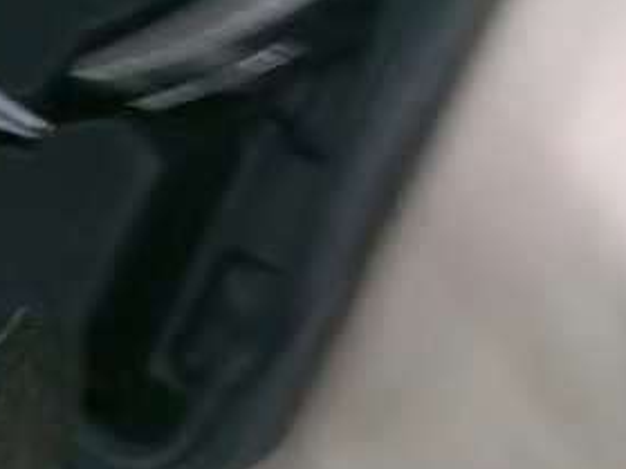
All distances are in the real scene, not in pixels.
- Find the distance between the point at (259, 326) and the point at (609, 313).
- 4.8 cm
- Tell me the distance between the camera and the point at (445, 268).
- 12.3 cm
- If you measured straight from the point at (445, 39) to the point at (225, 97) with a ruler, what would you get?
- 3.3 cm
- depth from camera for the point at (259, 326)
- 12.7 cm
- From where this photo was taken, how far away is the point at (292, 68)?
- 12.7 cm
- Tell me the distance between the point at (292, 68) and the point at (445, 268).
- 3.6 cm
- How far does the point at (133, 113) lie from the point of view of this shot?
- 13.0 cm
